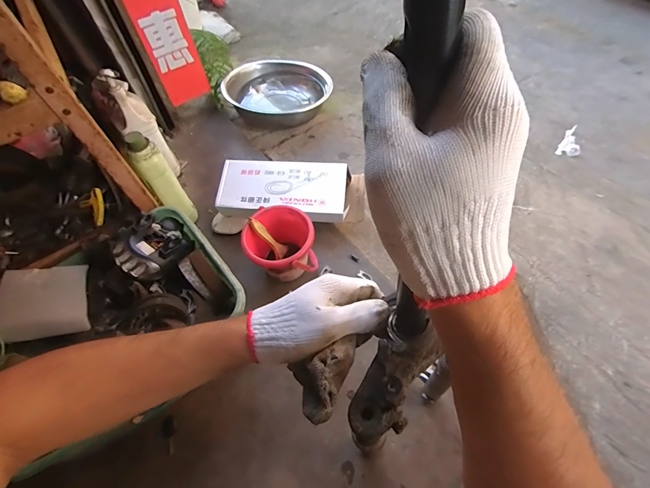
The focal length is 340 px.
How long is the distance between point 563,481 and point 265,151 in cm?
104.2

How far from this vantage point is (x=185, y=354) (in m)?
0.289

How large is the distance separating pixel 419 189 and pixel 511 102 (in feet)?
0.161

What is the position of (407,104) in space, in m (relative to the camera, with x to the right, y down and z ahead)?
(0.037, -0.063, 0.154)

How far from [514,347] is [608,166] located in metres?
1.512

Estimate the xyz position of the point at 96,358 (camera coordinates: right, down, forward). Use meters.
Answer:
(-0.189, 0.095, 0.281)

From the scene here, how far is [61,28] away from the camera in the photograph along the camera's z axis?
89.0 centimetres

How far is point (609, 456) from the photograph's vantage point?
618 mm

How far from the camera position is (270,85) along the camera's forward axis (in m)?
1.280

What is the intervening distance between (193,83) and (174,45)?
0.116 m

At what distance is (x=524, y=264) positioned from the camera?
0.856 m

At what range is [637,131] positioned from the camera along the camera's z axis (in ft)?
4.516

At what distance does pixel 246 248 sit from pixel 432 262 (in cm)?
58.0

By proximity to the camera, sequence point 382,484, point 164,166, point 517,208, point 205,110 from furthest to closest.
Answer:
point 205,110 > point 517,208 > point 164,166 > point 382,484

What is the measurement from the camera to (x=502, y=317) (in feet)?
0.521

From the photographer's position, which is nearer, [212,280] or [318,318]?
[318,318]

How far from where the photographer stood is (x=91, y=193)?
739 millimetres

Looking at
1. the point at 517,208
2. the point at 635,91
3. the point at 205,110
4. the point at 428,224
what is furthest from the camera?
the point at 635,91

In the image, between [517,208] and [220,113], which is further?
[220,113]

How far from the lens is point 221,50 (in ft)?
4.176

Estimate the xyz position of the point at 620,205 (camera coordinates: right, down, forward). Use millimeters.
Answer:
(963, -124, 1103)

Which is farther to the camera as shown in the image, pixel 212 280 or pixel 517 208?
pixel 517 208

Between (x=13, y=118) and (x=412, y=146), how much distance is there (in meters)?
0.610
